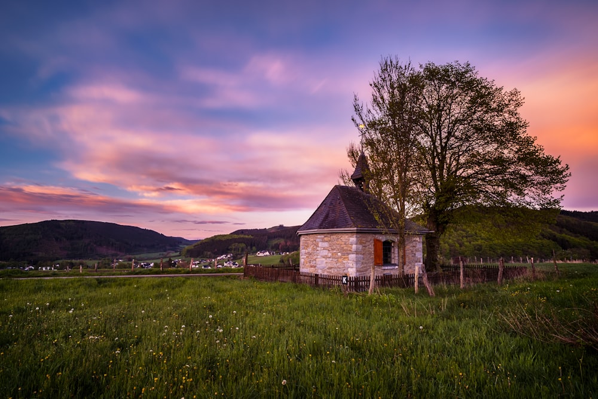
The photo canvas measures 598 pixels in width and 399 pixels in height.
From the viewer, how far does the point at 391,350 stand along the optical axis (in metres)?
4.86

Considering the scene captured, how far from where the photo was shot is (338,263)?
672 inches

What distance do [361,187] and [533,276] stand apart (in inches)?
488

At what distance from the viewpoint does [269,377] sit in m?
3.87

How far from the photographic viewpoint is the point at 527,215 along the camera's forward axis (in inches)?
693

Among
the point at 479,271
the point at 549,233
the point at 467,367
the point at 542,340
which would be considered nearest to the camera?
the point at 467,367

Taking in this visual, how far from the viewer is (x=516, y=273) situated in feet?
56.2

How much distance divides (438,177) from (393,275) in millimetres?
9791

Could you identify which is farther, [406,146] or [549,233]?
[549,233]

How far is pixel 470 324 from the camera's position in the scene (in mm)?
6277

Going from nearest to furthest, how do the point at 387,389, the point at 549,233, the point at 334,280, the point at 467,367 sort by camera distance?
the point at 387,389 → the point at 467,367 → the point at 334,280 → the point at 549,233

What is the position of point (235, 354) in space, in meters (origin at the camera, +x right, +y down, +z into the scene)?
(-1.15, 2.81, 4.71)

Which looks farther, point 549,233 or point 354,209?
point 549,233

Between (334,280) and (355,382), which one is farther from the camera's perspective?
(334,280)

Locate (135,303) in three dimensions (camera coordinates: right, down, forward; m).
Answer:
(-6.14, 3.92, 9.75)

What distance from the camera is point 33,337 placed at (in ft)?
19.3

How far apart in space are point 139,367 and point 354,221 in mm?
14258

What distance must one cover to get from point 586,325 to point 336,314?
527 cm

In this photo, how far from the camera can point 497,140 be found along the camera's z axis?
18219 millimetres

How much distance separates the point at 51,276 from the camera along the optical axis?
22.1 metres

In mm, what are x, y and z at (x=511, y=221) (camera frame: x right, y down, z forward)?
(14718, 1553, 17984)

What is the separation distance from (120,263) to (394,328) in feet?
153

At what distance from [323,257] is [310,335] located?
1258 centimetres
